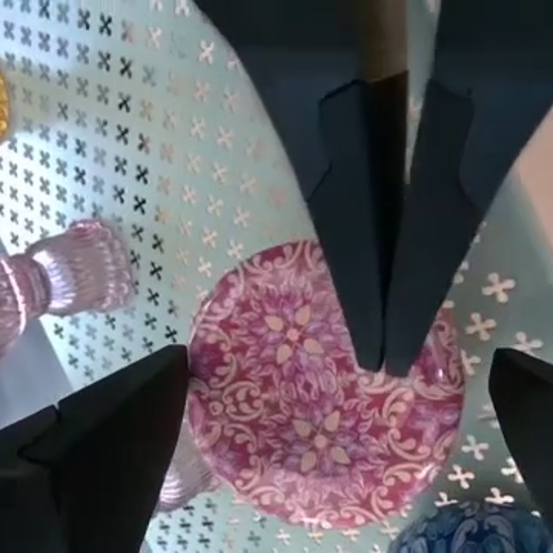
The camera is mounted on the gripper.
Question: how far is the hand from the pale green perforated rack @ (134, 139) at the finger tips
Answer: around 5.0 inches

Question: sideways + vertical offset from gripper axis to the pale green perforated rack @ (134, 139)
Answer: left: 2.7 inches and up: 1.7 inches

